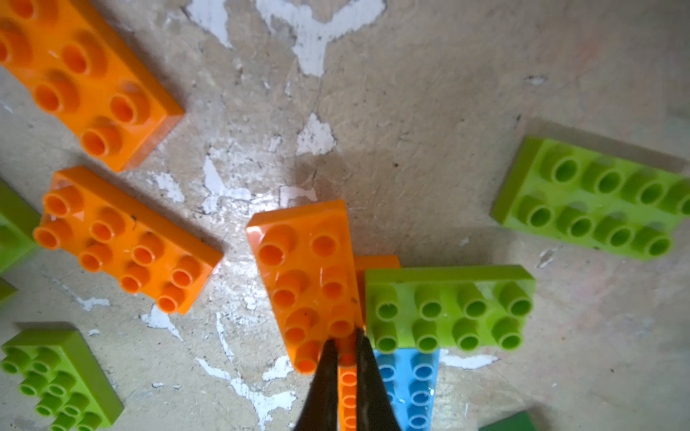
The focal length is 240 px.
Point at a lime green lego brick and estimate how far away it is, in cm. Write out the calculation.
Location: (463, 307)
Opposite edges: (366, 311), (531, 307)
Span in the image = sqrt((531 - 366)^2 + (311 - 307)^2) = 165 px
Real span: about 6.1 cm
Depth = focal length * real span / span in the image = 240 * 6.1 / 165 = 8.9 cm
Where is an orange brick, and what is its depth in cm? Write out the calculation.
Location: (120, 240)
Opposite edges: (103, 271), (144, 205)
Span in the image = sqrt((144 - 103)^2 + (271 - 205)^2) = 78 px
Real span: about 3.1 cm
Depth = focal length * real span / span in the image = 240 * 3.1 / 78 = 9.5 cm
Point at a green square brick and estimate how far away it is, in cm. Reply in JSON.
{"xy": [82, 404], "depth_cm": 13.6}
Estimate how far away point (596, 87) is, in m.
0.083
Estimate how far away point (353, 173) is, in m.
0.096
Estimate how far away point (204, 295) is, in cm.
12.0
